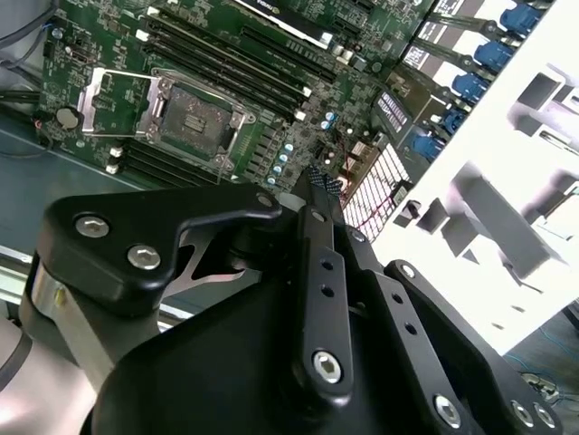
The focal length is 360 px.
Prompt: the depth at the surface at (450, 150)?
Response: 19.8 centimetres.

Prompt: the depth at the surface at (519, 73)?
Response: 17.5 centimetres.

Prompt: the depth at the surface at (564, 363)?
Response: 177.0 centimetres.

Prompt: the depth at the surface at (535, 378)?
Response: 183.5 centimetres.

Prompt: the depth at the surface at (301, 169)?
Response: 36.9 centimetres.

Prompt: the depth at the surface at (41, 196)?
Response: 30.8 centimetres.

